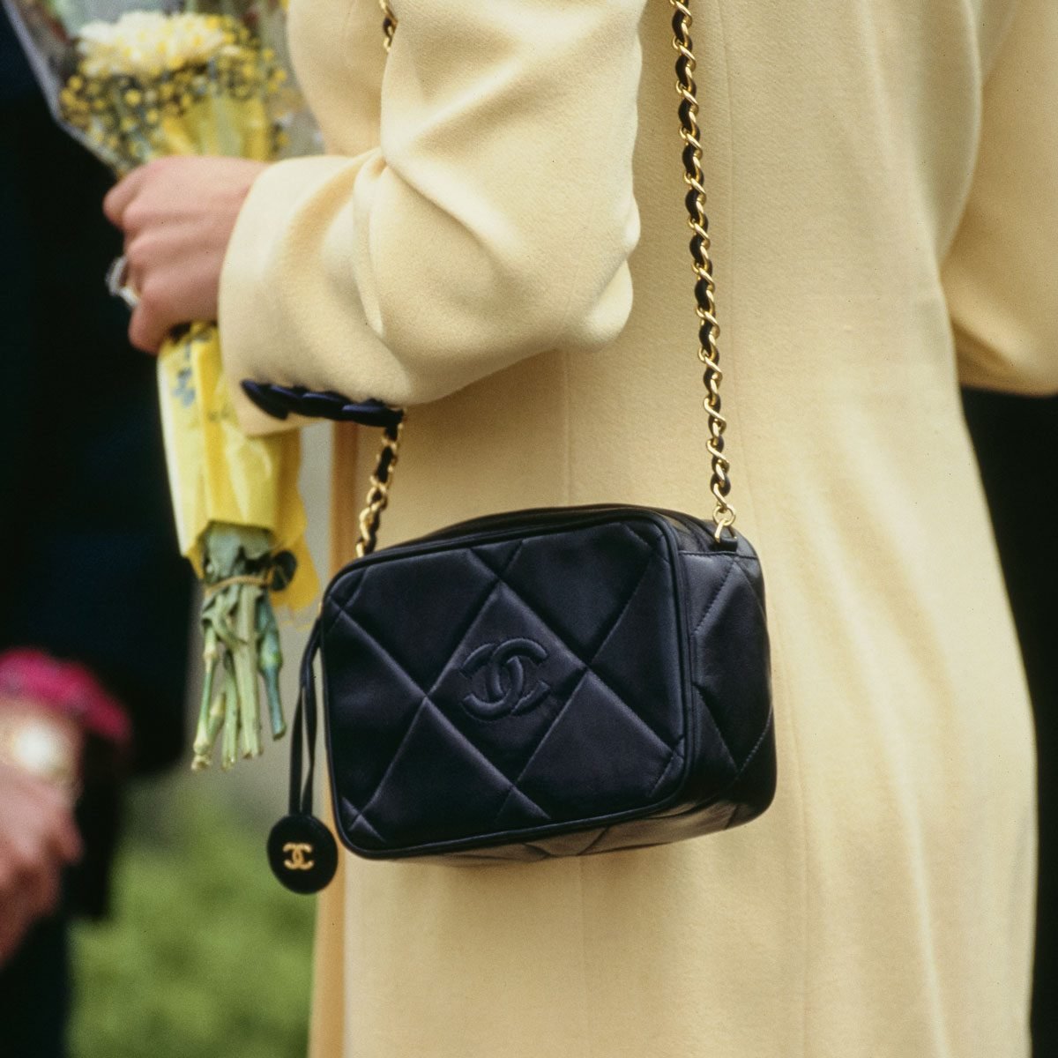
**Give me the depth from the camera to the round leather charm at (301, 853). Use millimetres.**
The depth is 1118 millimetres.

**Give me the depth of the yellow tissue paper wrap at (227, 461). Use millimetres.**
The depth is 1244 millimetres.

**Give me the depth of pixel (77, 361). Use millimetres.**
The depth is 1590 millimetres.

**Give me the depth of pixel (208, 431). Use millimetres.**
The depth is 1243 millimetres.

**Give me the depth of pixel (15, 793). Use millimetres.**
The depth is 1405 millimetres.

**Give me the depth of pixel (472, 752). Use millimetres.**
The depth is 1035 millimetres.

